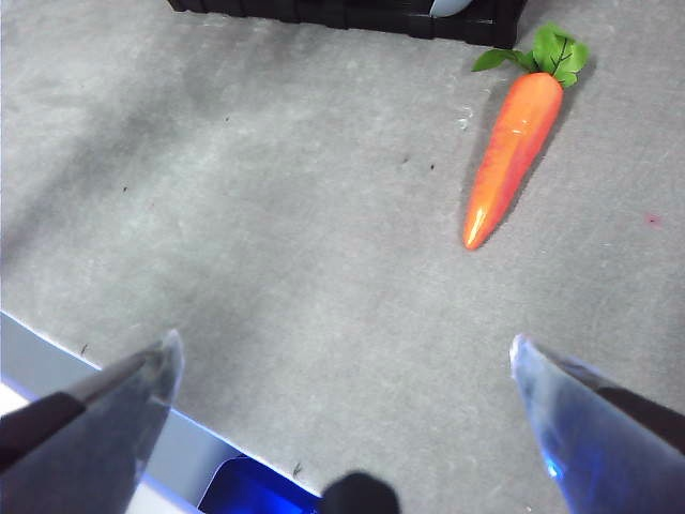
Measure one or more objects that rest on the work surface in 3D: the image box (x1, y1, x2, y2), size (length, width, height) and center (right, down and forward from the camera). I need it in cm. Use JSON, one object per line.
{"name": "orange toy carrot", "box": [463, 24, 589, 250], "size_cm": [17.4, 7.5, 3.9], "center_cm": [11.3, -9.3, 36.2]}

